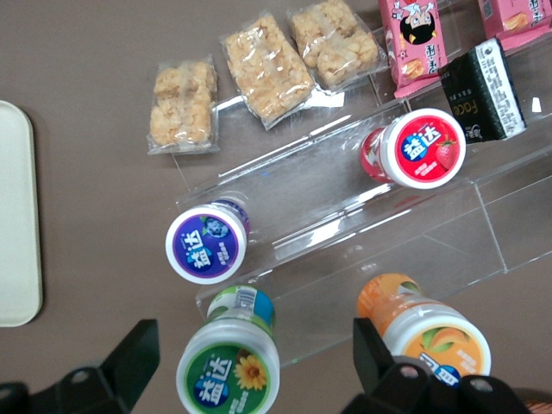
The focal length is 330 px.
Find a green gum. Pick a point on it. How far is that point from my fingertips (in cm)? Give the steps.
Where the fingertips would meet: pixel (259, 321), depth ≈ 15.5 cm
Green gum: pixel (228, 370), depth ≈ 17.3 cm
Ahead = object depth - fingertip depth = 17.3 - 15.5 = 1.8 cm
Right of the fingertips ≈ -1.7 cm
Down from the fingertips ≈ 3.2 cm
Distance = sqrt(ahead^2 + right^2 + down^2) = sqrt(1.8^2 + (-1.7)^2 + 3.2^2) = 4.0 cm
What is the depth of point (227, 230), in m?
0.228
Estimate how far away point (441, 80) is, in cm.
29.4
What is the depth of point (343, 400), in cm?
41.9
